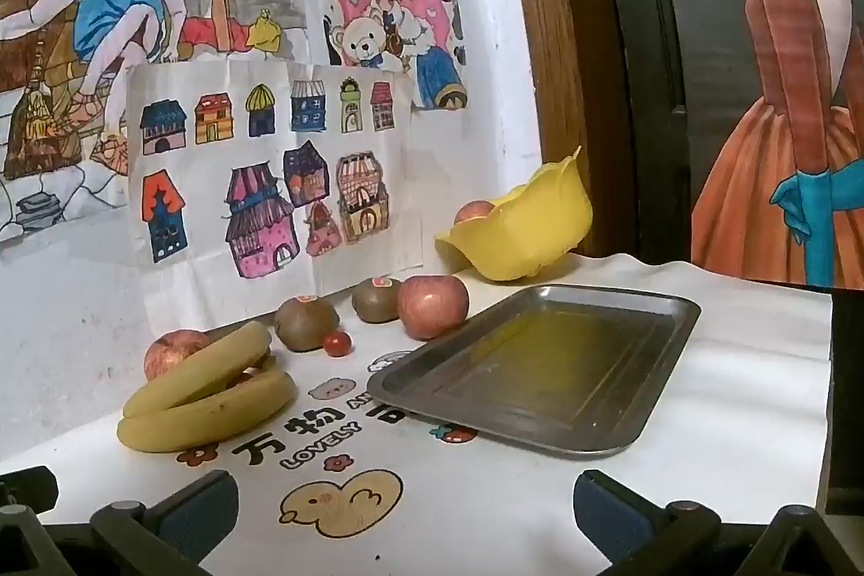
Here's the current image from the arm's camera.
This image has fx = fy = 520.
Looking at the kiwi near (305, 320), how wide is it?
About 6.3 centimetres.
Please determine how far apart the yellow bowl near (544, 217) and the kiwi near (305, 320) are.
About 28.8 centimetres.
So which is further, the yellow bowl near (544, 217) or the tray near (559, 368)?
The yellow bowl.
